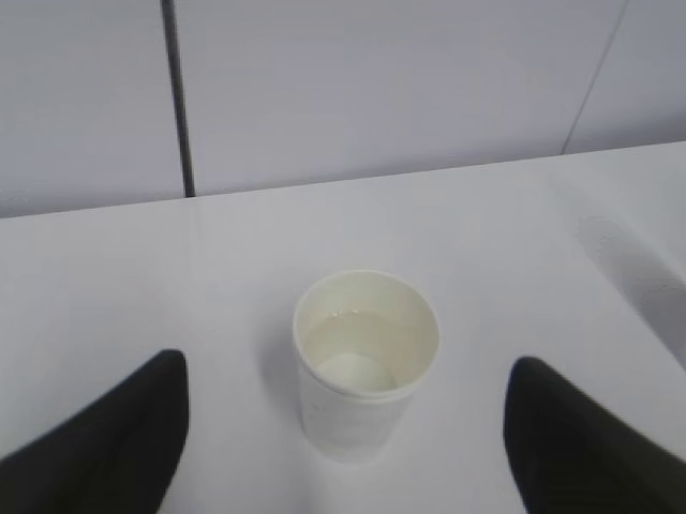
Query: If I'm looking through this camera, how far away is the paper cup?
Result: 30.7 centimetres
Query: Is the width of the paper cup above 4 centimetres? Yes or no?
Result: yes
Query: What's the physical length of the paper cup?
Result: 9.8 centimetres
